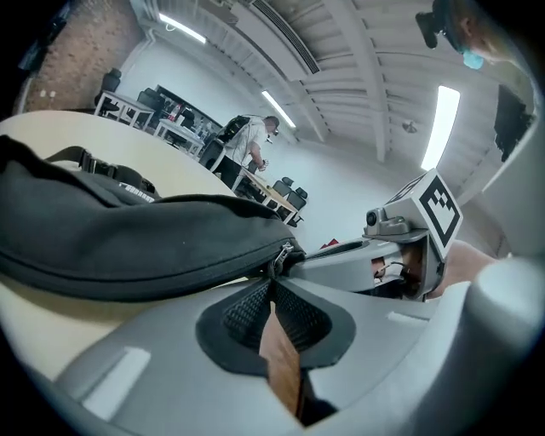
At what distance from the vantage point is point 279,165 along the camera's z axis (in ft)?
14.289

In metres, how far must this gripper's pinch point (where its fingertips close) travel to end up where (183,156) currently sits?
0.827

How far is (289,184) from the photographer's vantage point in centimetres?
308.1

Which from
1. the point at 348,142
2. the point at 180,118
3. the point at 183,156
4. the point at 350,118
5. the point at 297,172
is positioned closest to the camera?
the point at 183,156

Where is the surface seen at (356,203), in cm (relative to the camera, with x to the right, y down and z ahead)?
(179.0, -25.7, 247.3)

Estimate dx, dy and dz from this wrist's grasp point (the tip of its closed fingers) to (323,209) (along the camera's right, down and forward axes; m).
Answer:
(1.201, -0.198, 2.868)

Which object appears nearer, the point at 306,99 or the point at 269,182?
the point at 306,99

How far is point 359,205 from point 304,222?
53.96 inches

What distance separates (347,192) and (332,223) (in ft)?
2.619

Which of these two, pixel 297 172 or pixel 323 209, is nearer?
pixel 323 209

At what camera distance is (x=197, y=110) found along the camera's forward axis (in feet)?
9.567

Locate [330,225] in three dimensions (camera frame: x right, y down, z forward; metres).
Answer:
(1.311, 0.214, 2.765)

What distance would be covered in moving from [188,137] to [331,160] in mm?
3232

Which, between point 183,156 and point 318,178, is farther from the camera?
point 318,178

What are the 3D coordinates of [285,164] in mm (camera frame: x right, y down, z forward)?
(428, -1737, 4168)

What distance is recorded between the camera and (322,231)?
2.868 m

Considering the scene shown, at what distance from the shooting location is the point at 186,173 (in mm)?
475

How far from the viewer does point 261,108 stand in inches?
126.57

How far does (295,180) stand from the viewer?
372.6 cm

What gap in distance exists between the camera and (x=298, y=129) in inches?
161.02

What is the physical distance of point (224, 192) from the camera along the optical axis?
1.916ft

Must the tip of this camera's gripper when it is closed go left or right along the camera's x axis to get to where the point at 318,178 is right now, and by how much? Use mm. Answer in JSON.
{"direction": "right", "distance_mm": 1212}

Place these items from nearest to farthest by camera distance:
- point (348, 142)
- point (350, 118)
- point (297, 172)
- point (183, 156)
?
point (183, 156)
point (350, 118)
point (348, 142)
point (297, 172)

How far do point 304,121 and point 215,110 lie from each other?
2819mm

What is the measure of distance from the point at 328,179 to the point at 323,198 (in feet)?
1.751

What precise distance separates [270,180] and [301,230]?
219.9 centimetres
